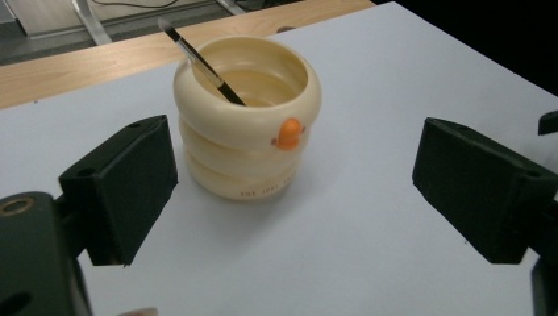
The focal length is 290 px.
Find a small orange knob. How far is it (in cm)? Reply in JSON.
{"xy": [291, 129], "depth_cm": 17.3}
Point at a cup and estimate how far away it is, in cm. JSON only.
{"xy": [245, 141], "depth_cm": 17.1}
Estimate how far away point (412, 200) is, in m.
0.271
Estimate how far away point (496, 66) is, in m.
0.463
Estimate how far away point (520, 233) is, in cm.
6.7
